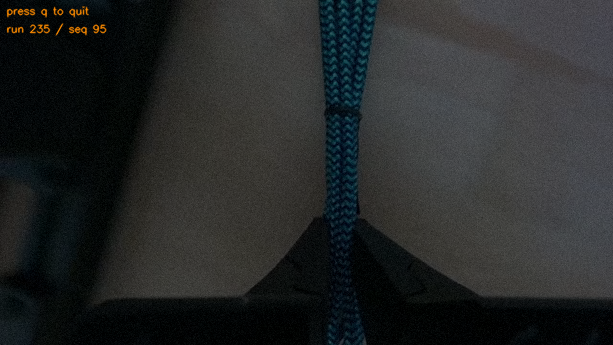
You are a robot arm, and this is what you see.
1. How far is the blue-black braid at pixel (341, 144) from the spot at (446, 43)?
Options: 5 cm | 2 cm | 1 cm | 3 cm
5 cm
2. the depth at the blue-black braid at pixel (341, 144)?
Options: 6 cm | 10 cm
10 cm
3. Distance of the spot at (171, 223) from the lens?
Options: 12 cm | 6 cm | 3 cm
12 cm
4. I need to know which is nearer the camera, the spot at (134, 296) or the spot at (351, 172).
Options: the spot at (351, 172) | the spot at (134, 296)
the spot at (351, 172)
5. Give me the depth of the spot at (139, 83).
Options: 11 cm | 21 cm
11 cm
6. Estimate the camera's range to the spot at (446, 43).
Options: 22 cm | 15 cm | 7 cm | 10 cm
10 cm
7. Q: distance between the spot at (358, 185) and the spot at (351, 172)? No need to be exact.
1 cm.
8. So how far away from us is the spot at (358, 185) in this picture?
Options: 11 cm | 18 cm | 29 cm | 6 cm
11 cm
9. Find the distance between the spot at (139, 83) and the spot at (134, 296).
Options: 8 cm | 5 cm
8 cm
